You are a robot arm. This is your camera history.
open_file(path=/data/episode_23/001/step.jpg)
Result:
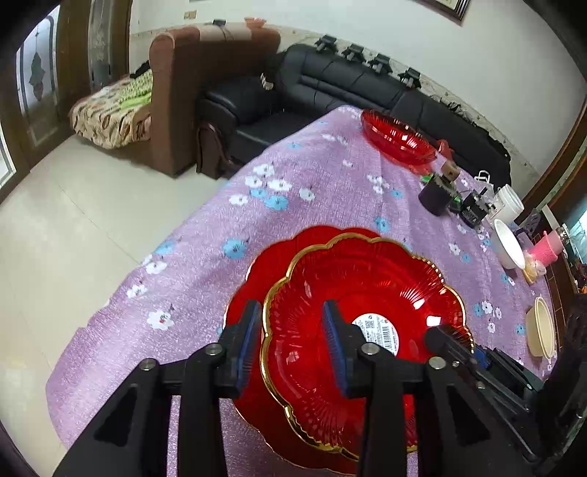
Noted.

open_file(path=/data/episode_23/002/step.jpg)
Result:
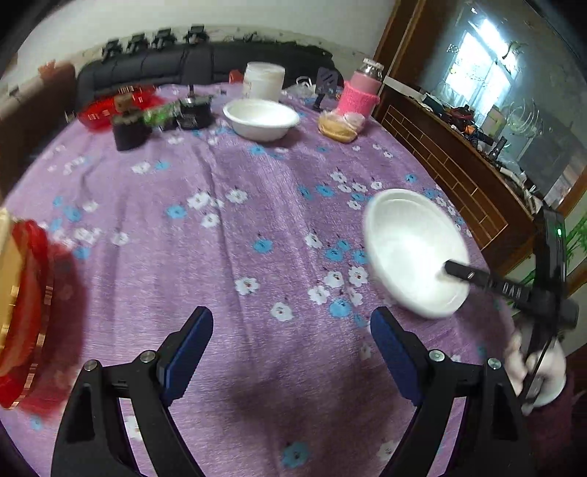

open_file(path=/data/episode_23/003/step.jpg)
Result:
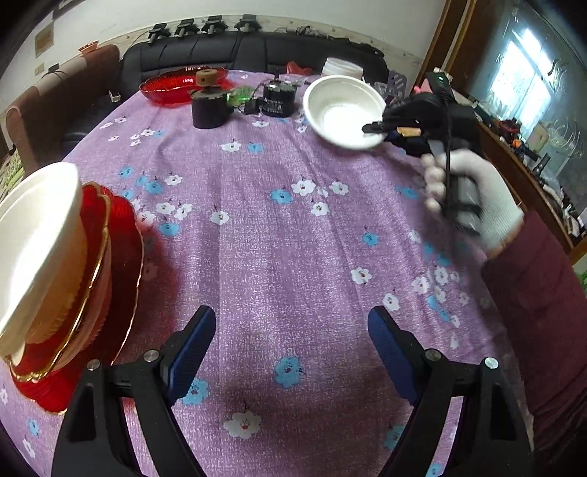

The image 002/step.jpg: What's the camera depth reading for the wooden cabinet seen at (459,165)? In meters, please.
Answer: 0.747
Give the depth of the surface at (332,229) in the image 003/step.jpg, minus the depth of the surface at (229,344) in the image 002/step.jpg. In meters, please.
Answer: 0.059
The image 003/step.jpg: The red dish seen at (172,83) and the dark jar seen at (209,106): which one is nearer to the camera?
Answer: dark jar
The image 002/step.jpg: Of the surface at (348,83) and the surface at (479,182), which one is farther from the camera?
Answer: surface at (479,182)
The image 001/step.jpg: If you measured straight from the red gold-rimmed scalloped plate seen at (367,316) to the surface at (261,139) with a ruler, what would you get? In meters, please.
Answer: 1.032
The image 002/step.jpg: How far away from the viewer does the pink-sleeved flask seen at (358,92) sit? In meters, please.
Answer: 0.386
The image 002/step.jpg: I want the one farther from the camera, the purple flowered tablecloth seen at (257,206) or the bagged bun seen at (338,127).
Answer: bagged bun
